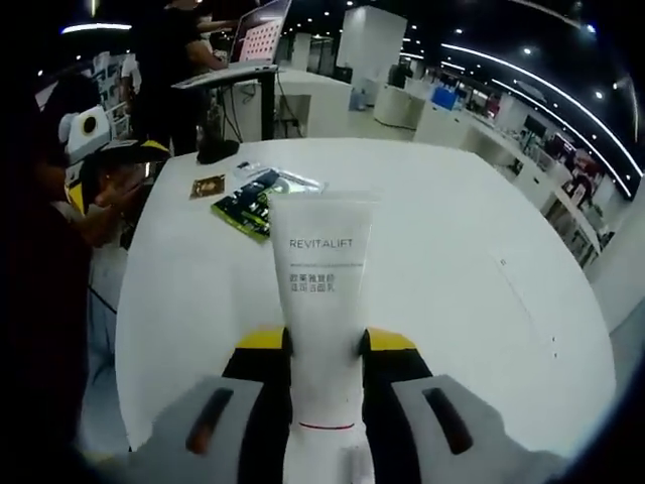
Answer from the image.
Q: I'd like to know which is nearer the camera: the white tube at pixel column 320, row 293 or the white table at pixel column 474, row 252.
A: the white tube
Q: How far are the white table at pixel column 474, row 252 and the brown sachet at pixel column 207, row 187 from each other? (in centimeters) No need to be exact.
A: around 48 centimetres
Q: Determine the distance from the green packet at pixel column 250, row 207 to point column 252, row 161. (in centimeters) No need to be exact.
A: around 15 centimetres
